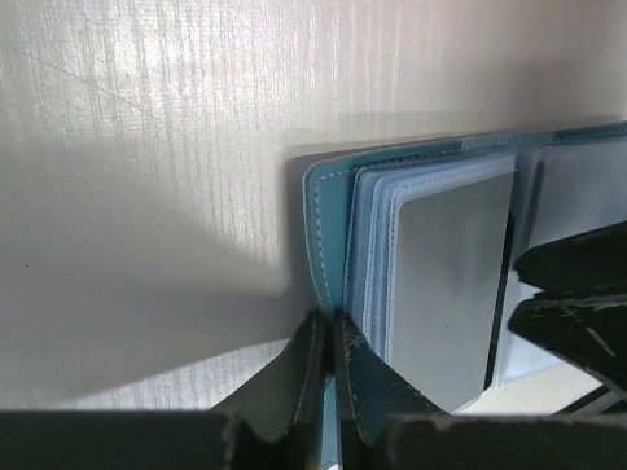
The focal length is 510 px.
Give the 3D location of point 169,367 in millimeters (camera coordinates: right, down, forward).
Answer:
(-38, 35, 131)

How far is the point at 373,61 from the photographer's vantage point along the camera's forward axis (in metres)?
0.13

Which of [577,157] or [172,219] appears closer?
[172,219]

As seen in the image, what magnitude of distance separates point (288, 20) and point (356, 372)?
82 millimetres

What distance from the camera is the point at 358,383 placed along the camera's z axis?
3.40 inches

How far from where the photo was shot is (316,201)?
0.13 meters

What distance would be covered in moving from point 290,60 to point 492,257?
0.303ft

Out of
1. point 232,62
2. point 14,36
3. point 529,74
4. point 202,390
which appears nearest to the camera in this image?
point 14,36

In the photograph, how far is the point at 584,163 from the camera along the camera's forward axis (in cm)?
17.6

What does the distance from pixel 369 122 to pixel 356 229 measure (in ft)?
0.10

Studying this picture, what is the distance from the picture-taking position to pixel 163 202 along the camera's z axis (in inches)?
4.62

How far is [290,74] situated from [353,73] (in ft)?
0.06

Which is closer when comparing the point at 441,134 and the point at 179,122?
the point at 179,122

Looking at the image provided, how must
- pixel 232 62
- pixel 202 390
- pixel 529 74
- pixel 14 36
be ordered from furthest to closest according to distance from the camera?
1. pixel 529 74
2. pixel 202 390
3. pixel 232 62
4. pixel 14 36

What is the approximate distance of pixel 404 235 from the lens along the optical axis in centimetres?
13.8

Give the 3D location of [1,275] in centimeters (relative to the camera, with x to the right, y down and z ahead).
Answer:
(-6.5, 0.8, 10.4)

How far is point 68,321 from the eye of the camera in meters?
0.11

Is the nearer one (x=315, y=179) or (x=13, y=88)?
(x=13, y=88)

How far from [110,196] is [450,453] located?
0.328 ft

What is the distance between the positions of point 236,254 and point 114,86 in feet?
0.16

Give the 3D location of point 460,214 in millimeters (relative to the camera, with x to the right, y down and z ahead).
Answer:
(44, -6, 149)

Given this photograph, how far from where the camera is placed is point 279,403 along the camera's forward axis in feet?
0.25

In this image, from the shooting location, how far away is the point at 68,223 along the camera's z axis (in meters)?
0.11
